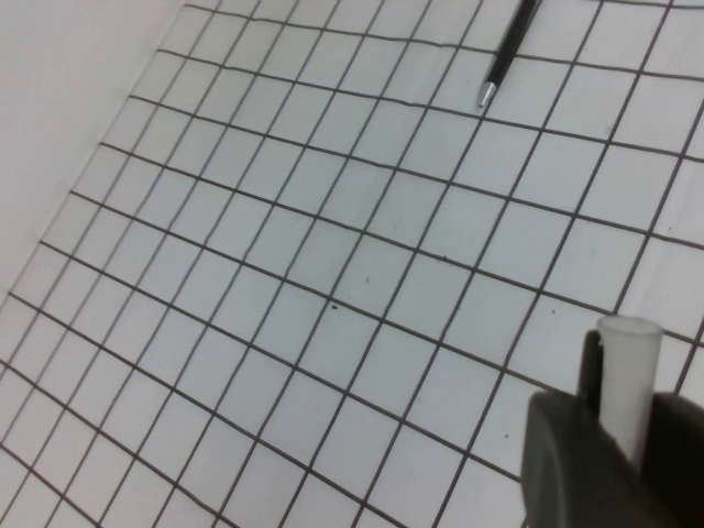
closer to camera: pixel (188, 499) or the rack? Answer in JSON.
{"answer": null}

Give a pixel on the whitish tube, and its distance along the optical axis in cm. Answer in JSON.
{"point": [629, 373], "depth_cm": 11}

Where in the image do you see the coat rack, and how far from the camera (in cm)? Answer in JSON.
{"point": null, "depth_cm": null}

